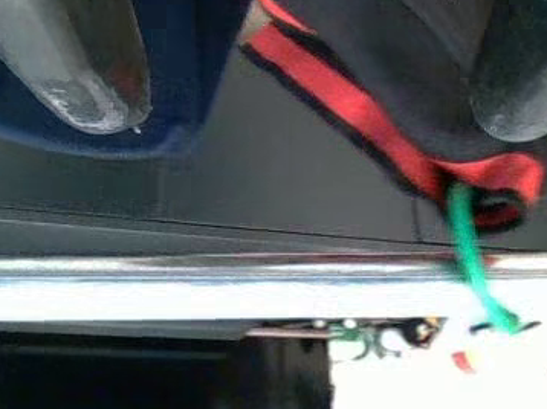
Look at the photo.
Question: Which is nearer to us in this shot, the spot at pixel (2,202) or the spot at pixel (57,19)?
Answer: the spot at pixel (57,19)

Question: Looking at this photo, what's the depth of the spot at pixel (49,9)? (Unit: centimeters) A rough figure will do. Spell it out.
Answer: six centimetres

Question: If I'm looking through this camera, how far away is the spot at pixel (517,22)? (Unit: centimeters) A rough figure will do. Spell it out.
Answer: eight centimetres

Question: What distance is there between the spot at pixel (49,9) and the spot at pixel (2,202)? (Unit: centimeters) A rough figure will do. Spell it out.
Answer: seventy-five centimetres

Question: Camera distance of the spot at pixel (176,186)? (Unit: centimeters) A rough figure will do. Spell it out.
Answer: eighty-one centimetres

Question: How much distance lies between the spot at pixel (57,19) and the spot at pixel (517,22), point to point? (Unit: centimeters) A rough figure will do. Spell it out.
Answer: six centimetres

